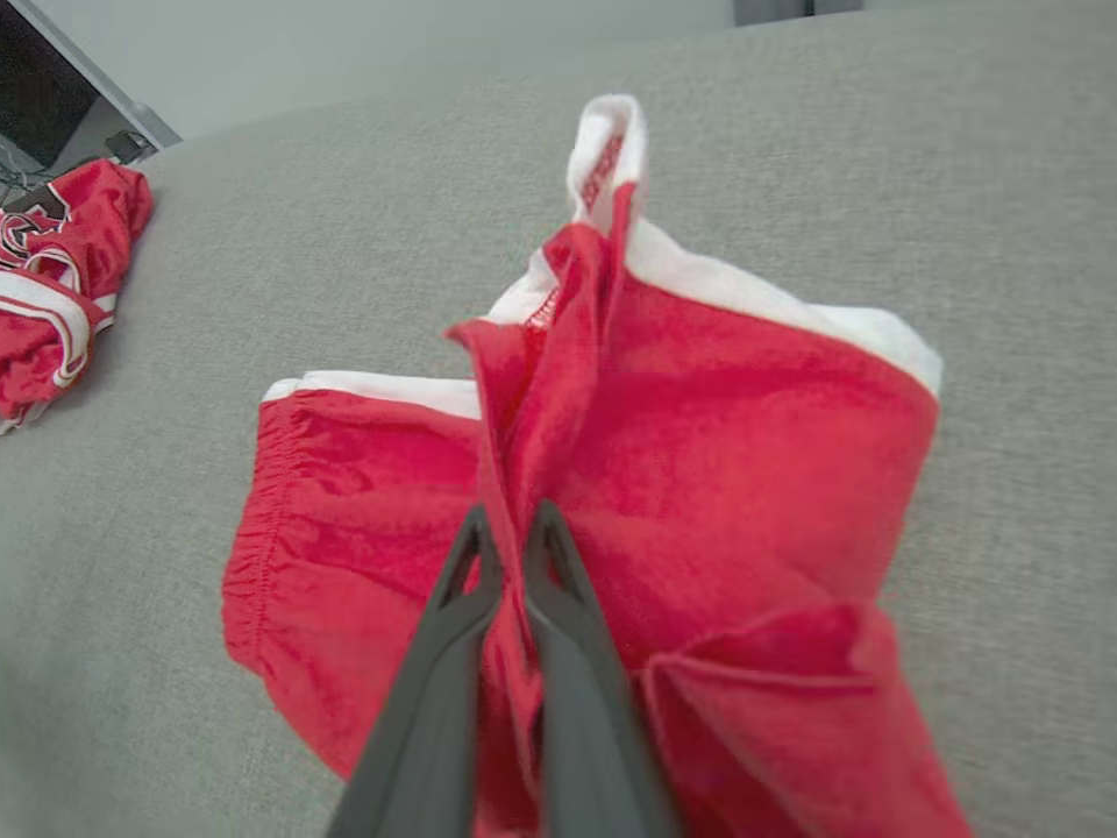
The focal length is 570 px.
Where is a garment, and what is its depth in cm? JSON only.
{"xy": [683, 403], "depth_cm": 14.7}
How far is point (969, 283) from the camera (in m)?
0.172
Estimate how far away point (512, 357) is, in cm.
14.1
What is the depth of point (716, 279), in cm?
14.9
